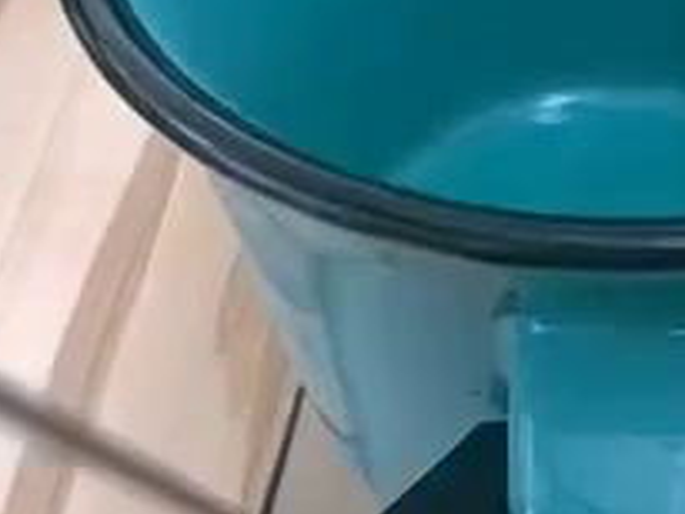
Looking through the camera, the teal mug at (643, 38) is about 16.6cm away.
The camera's distance to the spot at (198, 332) comes out to 27.1cm.
The spot at (18, 135) lies at roughly 31.9cm from the camera.
From the lens, the spot at (462, 78) is about 17.0cm away.
The spot at (198, 332) and the teal mug at (643, 38) are 14.3cm apart.
Out of the spot at (302, 81) and the spot at (38, 135), the one further from the camera is the spot at (38, 135).
The camera is separated from the spot at (125, 328) by 27.9cm.
